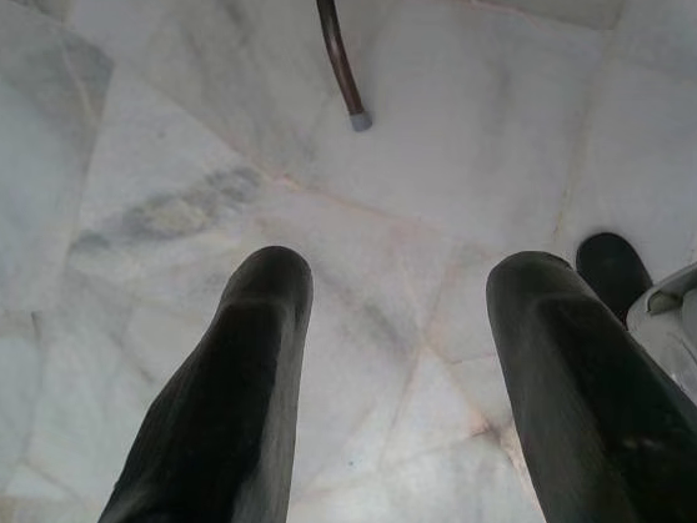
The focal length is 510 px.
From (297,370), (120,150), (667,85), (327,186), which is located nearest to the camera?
(297,370)

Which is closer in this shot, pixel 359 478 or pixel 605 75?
pixel 605 75

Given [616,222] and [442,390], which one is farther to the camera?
[442,390]

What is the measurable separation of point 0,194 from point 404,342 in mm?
725

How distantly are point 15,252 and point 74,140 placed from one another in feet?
0.707

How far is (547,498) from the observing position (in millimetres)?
75

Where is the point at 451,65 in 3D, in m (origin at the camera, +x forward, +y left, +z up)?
(0.617, -0.125, 0.239)

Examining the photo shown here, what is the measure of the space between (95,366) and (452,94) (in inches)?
26.15

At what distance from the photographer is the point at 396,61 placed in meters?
0.637

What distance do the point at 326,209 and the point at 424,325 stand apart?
0.638ft

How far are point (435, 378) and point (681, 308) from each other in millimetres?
379

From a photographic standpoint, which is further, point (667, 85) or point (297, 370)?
point (667, 85)

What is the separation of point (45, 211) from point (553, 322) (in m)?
0.926

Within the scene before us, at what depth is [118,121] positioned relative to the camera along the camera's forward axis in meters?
0.783

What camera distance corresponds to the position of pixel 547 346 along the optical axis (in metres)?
0.074

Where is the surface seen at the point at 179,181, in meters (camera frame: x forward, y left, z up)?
(0.742, 0.244, 0.115)

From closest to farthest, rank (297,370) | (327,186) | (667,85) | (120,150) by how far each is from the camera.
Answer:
(297,370), (667,85), (327,186), (120,150)

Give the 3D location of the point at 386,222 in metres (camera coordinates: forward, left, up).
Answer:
(0.645, -0.048, 0.048)

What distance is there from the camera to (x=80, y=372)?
82.0 centimetres

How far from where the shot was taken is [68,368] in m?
0.828

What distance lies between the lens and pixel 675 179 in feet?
1.784

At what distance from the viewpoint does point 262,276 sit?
0.090 m

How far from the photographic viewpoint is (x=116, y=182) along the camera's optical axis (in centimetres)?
78.4
